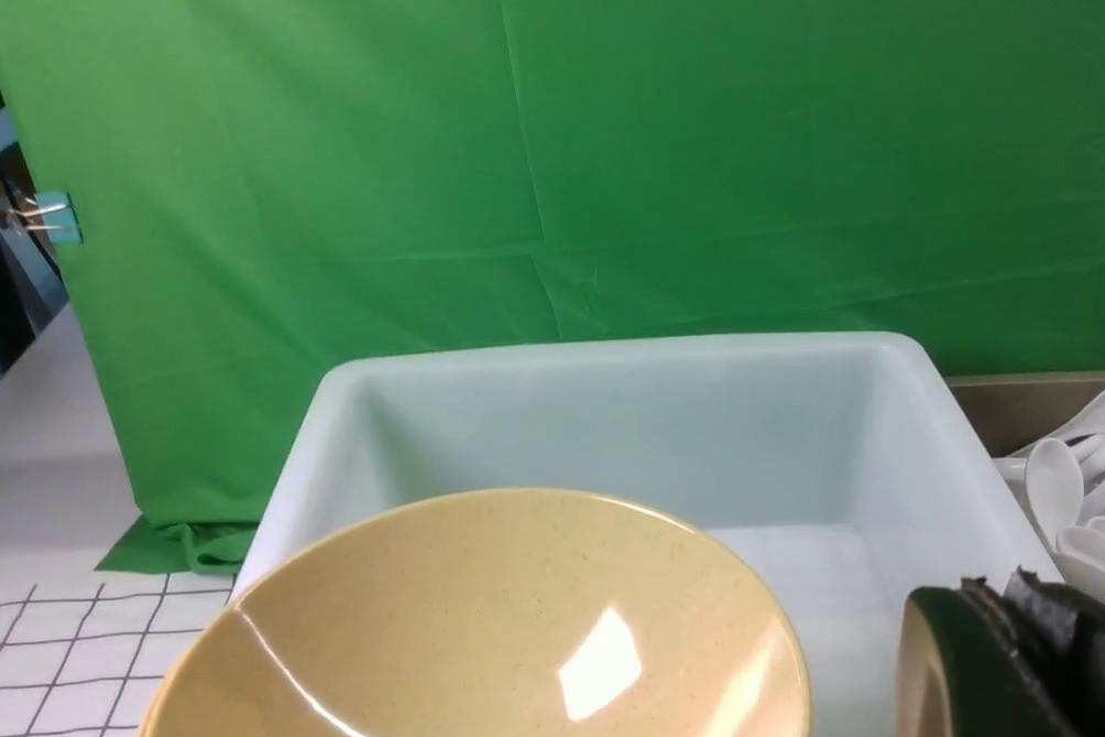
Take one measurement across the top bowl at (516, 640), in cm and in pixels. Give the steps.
True span ≈ 21.8 cm
Edge pixels: (197, 641), (797, 641)
Span in the image = 797 - 197 = 600 px
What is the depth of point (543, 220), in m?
0.676
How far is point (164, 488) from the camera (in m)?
0.784
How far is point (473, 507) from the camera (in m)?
0.428
